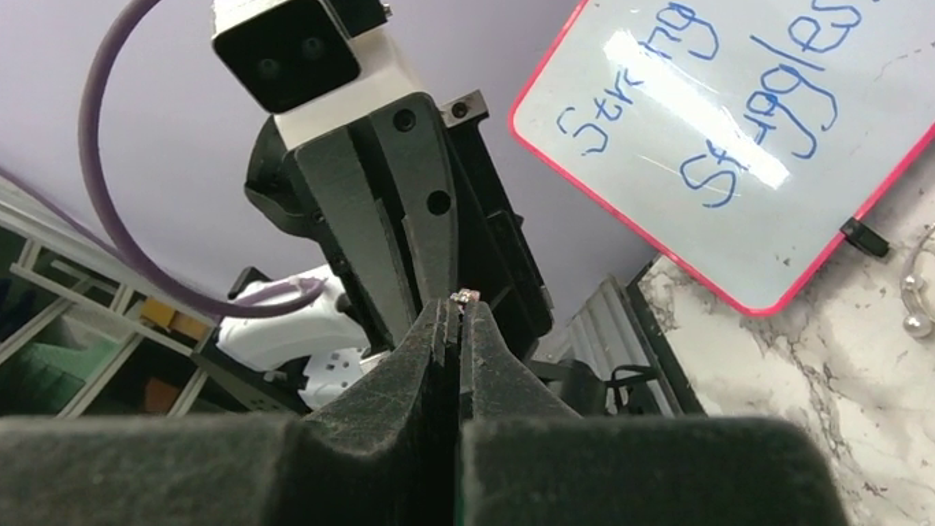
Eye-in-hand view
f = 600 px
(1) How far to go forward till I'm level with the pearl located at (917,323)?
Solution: Around 11.6 centimetres forward.
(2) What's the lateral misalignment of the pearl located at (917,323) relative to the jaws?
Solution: Something like 28.1 centimetres to the right.
